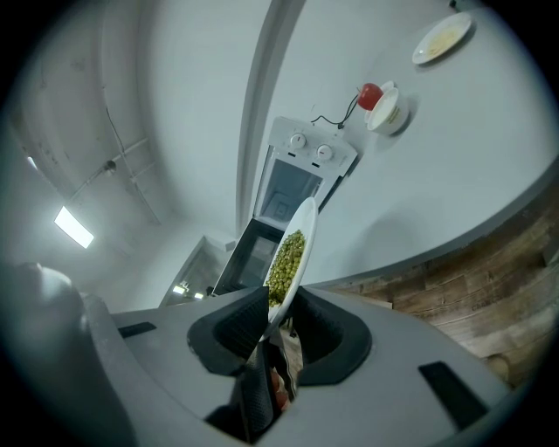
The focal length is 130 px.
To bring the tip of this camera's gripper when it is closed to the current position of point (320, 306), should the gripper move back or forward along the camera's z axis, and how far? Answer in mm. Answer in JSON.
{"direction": "back", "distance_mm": 35}

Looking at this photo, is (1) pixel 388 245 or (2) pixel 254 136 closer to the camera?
(1) pixel 388 245

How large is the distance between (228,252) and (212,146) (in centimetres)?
246.7

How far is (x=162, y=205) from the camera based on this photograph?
212.0 centimetres

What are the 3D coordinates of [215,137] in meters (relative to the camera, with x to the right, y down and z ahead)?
(-0.618, -0.819, 1.067)

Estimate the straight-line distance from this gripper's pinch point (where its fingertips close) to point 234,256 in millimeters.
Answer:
414

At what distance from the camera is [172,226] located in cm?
229.1

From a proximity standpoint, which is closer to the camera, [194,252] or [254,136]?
[254,136]

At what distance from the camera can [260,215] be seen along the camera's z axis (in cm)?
59.3

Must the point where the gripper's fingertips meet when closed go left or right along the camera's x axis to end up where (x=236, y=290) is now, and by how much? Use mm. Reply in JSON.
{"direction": "left", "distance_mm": 143}

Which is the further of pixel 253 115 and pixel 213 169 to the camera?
pixel 213 169

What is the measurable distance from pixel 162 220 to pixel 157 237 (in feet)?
1.310

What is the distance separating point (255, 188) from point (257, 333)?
5.315ft

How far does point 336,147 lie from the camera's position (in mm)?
300

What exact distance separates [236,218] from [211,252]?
212.0 centimetres

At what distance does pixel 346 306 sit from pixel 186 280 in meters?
4.728

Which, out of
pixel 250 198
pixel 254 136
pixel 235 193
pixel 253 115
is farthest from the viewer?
pixel 250 198

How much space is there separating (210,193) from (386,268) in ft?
6.423

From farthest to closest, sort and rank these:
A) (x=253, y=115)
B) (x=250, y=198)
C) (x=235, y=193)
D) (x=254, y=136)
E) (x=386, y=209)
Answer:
(x=250, y=198), (x=235, y=193), (x=254, y=136), (x=253, y=115), (x=386, y=209)

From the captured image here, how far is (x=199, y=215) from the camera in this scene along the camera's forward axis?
2.229 metres

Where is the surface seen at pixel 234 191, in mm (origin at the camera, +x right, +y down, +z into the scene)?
(-554, -380, 1553)

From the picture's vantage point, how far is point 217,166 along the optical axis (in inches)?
51.98

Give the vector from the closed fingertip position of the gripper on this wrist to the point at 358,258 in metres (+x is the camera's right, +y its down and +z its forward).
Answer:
(0.134, 0.005, 0.082)

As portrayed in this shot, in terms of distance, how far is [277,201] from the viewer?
2.405 ft

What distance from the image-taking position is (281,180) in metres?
0.706

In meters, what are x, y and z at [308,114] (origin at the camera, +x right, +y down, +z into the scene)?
(0.230, -0.846, 0.852)

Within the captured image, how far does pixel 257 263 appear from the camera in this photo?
0.499 m
